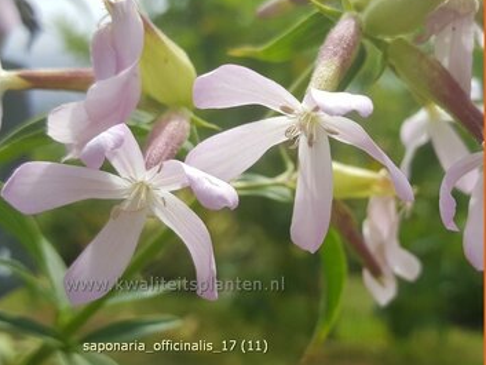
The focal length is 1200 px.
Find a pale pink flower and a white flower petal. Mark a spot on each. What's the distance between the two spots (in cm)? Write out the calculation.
Pale pink flower: pixel (125, 215), depth: about 14.2 cm
White flower petal: pixel (58, 186), depth: about 13.7 cm
Difference across the image: about 0.8 cm
Depth difference = 14.2 - 13.7 = 0.5 cm
Straight-line distance = sqrt(difference across the image^2 + depth difference^2) = sqrt(0.8^2 + 0.5^2) = 0.9 cm
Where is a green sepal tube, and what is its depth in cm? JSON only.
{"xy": [165, 69], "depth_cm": 15.2}
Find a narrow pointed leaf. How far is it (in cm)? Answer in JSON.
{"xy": [329, 288], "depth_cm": 17.7}
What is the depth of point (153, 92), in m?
0.154
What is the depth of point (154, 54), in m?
0.152
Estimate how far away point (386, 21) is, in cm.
15.3
